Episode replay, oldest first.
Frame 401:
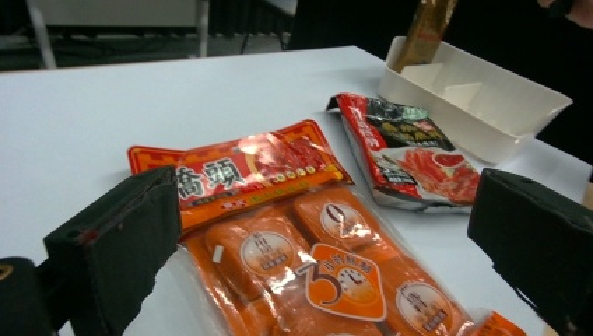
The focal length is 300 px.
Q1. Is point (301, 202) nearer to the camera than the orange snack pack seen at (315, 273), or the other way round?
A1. The orange snack pack seen at (315, 273)

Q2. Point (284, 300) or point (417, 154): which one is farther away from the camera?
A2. Point (417, 154)

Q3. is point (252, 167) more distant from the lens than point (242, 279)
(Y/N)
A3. Y

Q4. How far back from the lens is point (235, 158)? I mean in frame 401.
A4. ~27 cm

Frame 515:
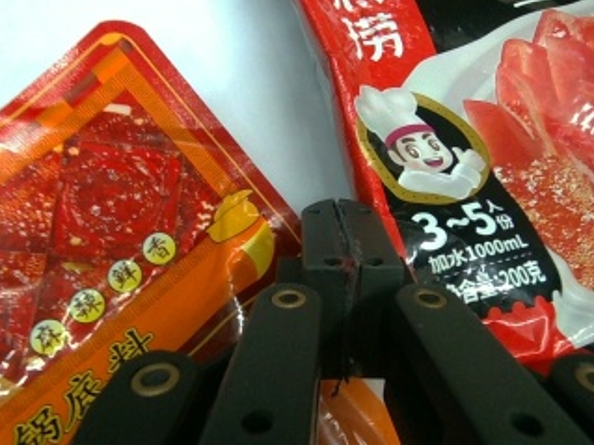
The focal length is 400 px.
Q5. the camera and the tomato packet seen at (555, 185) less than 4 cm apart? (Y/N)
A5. N

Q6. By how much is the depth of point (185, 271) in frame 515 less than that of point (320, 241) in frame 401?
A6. 11 cm

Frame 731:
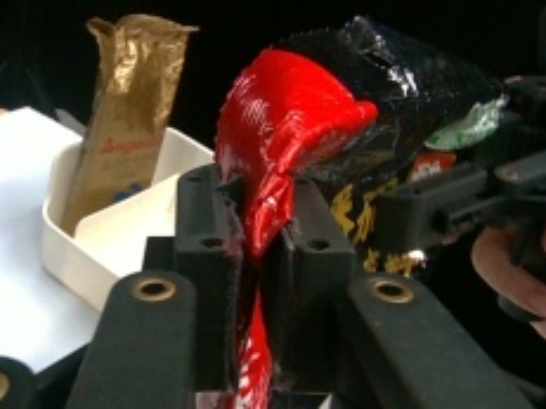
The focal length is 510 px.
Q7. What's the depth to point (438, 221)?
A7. ~18 cm

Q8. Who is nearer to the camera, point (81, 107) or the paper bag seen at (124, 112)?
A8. The paper bag seen at (124, 112)

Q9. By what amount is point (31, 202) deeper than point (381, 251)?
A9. ~24 cm

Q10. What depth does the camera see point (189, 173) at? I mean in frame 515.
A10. ~11 cm

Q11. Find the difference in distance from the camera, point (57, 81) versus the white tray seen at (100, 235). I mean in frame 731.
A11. ~91 cm

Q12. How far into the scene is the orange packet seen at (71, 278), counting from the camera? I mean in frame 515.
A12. ~10 cm

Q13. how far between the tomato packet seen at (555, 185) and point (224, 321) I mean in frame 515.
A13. ~9 cm

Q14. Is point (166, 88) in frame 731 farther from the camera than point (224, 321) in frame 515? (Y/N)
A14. Y

